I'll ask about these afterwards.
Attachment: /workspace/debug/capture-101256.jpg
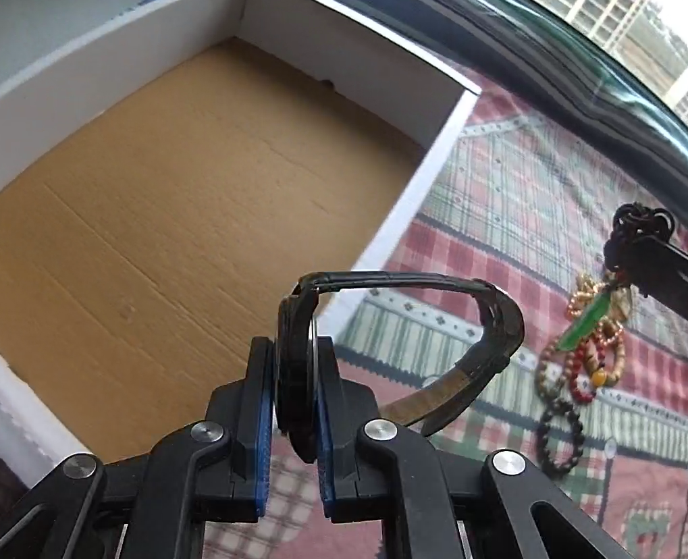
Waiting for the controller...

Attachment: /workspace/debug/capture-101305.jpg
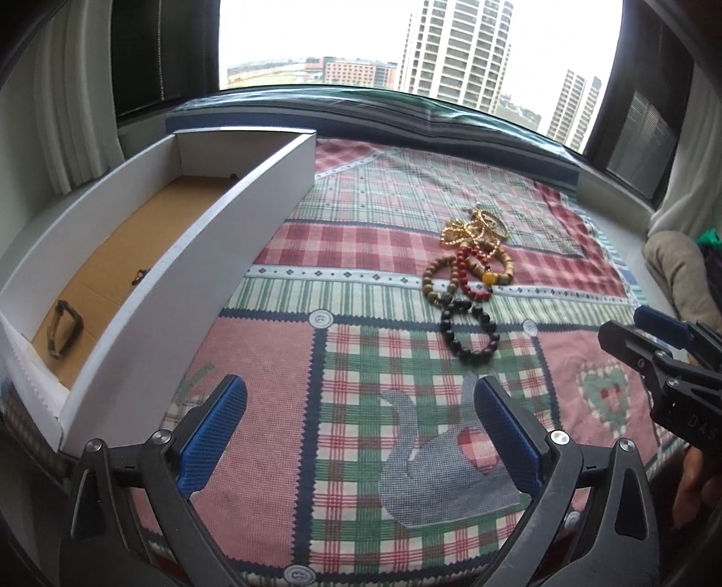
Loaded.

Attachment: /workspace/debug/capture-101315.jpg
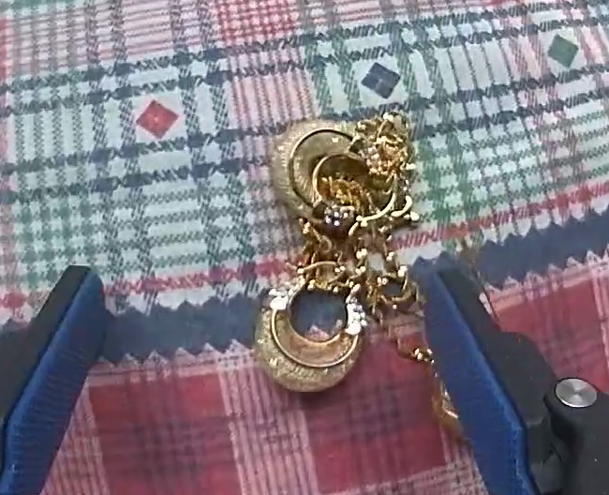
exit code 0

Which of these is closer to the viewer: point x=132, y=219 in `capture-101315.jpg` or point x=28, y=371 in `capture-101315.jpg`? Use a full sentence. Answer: In the depth comparison of point x=132, y=219 in `capture-101315.jpg` and point x=28, y=371 in `capture-101315.jpg`, the closer one is point x=28, y=371 in `capture-101315.jpg`.
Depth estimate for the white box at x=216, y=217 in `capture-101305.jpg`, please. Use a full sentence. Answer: The white box at x=216, y=217 in `capture-101305.jpg` is at a depth of 8.3 inches.
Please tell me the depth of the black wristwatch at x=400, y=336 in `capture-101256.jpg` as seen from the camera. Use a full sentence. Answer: The distance from the camera to the black wristwatch at x=400, y=336 in `capture-101256.jpg` is 13.3 inches.
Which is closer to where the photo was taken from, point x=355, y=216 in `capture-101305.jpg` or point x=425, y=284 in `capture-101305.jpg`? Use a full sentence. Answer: Between point x=355, y=216 in `capture-101305.jpg` and point x=425, y=284 in `capture-101305.jpg`, the one that comes first in depth is point x=425, y=284 in `capture-101305.jpg`.
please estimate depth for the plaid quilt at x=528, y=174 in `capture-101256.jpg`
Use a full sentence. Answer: The plaid quilt at x=528, y=174 in `capture-101256.jpg` has a depth from the camera of 19.9 inches.
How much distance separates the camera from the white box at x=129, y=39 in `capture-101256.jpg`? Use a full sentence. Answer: The white box at x=129, y=39 in `capture-101256.jpg` has a depth from the camera of 11.6 inches.
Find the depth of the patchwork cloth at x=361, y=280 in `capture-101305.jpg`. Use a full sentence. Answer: Relative to the camera, the patchwork cloth at x=361, y=280 in `capture-101305.jpg` sits at a depth of 12.0 inches.
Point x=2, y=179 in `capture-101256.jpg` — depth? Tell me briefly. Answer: Measured from the camera, point x=2, y=179 in `capture-101256.jpg` is 10.2 inches away.
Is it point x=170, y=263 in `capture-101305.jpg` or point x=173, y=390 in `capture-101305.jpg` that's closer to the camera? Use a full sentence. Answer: From the camera's viewpoint, the closer of point x=170, y=263 in `capture-101305.jpg` and point x=173, y=390 in `capture-101305.jpg` is point x=170, y=263 in `capture-101305.jpg`.
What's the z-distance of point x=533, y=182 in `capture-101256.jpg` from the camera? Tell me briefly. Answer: Point x=533, y=182 in `capture-101256.jpg` lies at roughly 19.8 inches from the camera.
